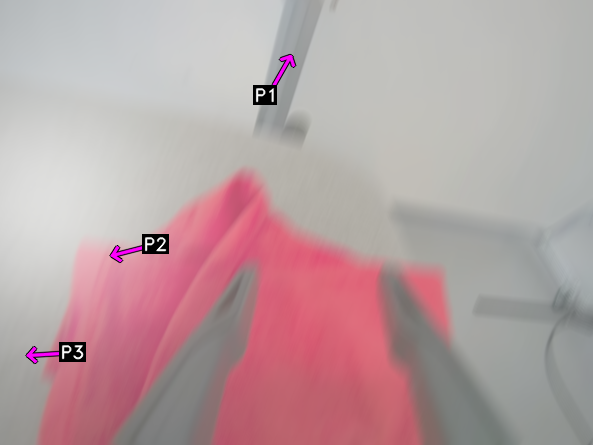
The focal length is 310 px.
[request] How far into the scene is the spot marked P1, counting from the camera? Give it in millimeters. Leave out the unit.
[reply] 482
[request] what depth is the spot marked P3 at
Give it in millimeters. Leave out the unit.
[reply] 154
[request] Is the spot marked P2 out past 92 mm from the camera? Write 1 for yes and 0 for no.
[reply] 1
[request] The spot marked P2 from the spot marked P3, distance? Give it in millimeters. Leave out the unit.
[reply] 63
